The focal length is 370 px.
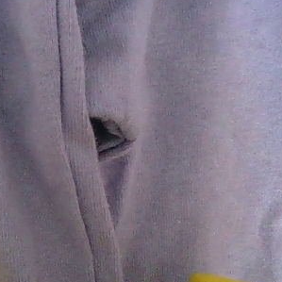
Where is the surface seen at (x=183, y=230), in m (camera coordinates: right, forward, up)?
(0.011, 0.104, -0.025)

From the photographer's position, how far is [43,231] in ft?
0.297

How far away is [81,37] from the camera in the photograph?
8.8 centimetres

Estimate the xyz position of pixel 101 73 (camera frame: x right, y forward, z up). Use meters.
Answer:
(-0.010, 0.092, 0.017)

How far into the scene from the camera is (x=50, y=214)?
91 millimetres

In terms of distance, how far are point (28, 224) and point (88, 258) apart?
1.8 cm

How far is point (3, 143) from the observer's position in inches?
3.38

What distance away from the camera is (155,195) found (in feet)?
0.330

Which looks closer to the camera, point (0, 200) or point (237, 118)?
point (0, 200)

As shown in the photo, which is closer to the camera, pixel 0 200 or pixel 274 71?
pixel 0 200

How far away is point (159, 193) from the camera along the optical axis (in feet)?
0.331

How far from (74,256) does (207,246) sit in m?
0.038

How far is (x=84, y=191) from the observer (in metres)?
0.093

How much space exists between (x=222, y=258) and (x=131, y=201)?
0.107ft

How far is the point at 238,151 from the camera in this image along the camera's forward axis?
0.108 m
